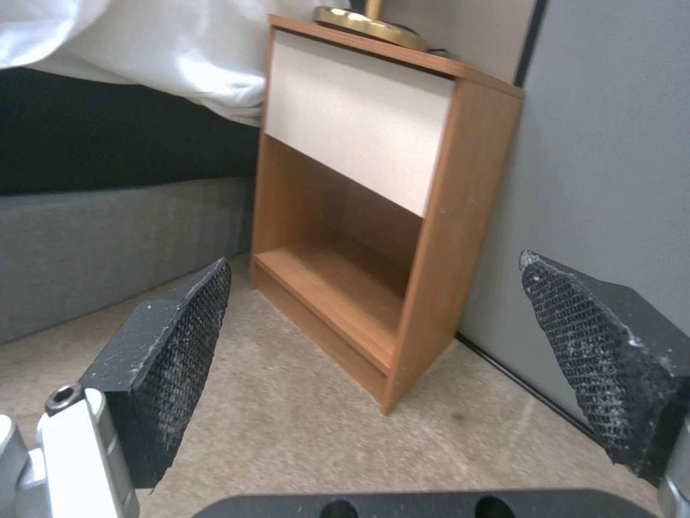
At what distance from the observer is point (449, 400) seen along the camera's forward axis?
54.5 cm

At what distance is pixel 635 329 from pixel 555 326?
24 millimetres

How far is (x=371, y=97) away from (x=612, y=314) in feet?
1.235

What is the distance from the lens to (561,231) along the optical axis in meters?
0.525

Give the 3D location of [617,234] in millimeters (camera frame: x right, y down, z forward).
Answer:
(382, -29, 483)

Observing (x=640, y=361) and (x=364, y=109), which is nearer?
(x=640, y=361)

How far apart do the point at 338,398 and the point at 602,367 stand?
1.443ft

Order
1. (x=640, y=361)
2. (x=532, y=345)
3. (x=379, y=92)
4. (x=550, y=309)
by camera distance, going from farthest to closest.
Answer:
1. (x=532, y=345)
2. (x=379, y=92)
3. (x=550, y=309)
4. (x=640, y=361)

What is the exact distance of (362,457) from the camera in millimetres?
441

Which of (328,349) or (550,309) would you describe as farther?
(328,349)

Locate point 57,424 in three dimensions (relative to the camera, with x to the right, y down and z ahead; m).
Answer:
(-0.055, 0.023, 0.065)

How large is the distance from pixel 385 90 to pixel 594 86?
300mm

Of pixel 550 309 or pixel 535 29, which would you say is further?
pixel 535 29

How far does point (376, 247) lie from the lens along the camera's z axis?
73.9cm

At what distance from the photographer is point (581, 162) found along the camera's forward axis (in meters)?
0.494

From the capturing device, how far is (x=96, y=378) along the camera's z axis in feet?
0.243

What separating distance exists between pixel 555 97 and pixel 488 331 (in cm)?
30.6

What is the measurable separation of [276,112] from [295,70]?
59mm

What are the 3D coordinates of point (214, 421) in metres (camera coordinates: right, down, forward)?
(-0.163, 0.148, 0.431)

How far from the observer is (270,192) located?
58.8cm

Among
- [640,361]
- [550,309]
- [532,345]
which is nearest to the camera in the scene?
[640,361]

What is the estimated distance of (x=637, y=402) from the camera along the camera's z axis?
7.6 centimetres

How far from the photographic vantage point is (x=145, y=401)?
0.075 metres
